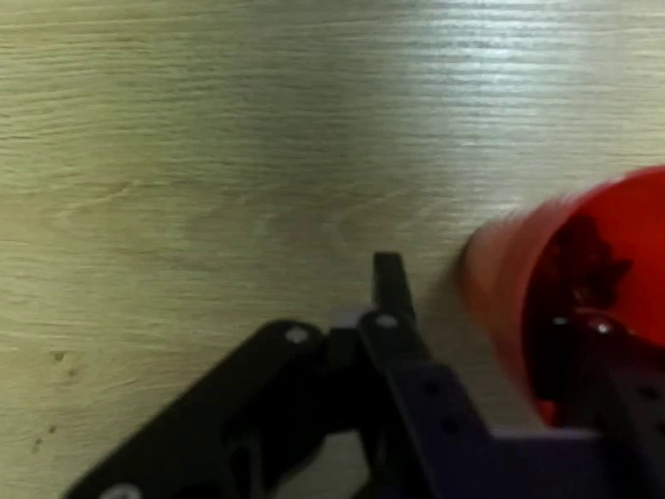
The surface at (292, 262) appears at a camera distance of 24.2cm.
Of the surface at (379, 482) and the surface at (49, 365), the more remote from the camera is the surface at (49, 365).
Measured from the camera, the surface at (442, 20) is 23.7cm away.
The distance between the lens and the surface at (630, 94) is 23.9cm.
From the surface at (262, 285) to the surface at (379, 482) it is 15.9cm.
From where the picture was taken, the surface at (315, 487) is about 24.6cm away.
